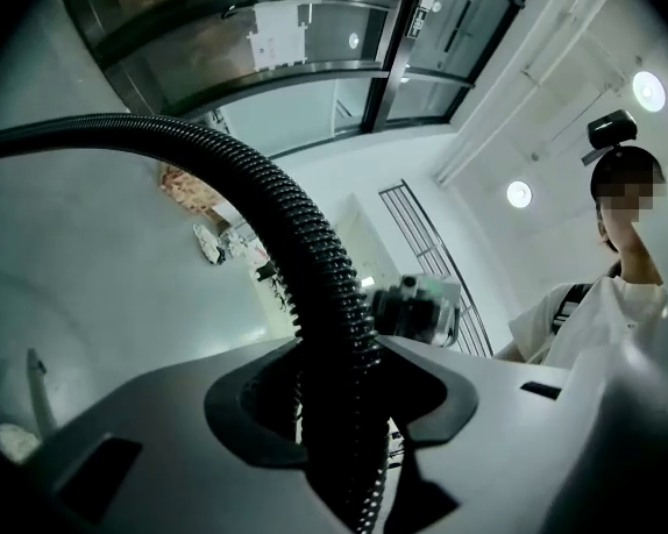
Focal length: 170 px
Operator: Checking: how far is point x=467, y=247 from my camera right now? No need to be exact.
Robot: In camera coordinates, point x=467, y=247 has a depth of 3.4 meters.
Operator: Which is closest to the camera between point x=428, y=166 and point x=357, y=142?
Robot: Looking at point x=428, y=166 and point x=357, y=142, what sits nearer the lens is point x=357, y=142.
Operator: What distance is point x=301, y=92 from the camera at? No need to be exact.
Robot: Judging by eye, point x=301, y=92 is 1.3 meters from the camera.
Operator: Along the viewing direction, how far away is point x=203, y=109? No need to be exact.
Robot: The camera depth at point x=203, y=109 is 0.9 meters.
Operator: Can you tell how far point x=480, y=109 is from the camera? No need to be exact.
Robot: The camera is separated from point x=480, y=109 by 1.8 meters.
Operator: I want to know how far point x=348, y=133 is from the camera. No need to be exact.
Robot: The camera depth at point x=348, y=133 is 2.1 meters.
